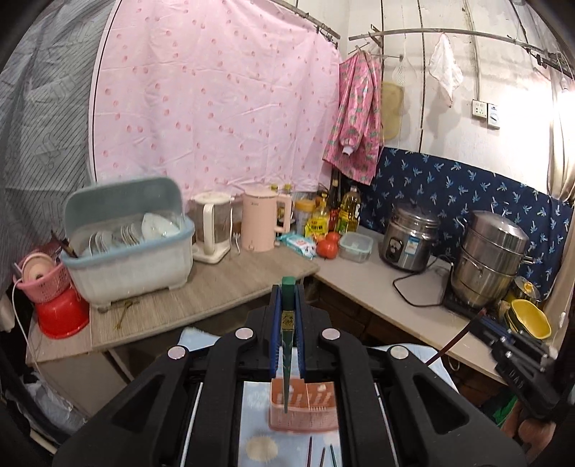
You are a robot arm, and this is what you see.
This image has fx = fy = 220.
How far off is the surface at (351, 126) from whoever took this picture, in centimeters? 98.9
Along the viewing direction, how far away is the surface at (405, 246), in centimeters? 84.0
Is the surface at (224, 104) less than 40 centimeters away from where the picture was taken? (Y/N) N
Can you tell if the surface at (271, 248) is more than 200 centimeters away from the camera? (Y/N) N
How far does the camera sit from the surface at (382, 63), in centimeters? 100.4
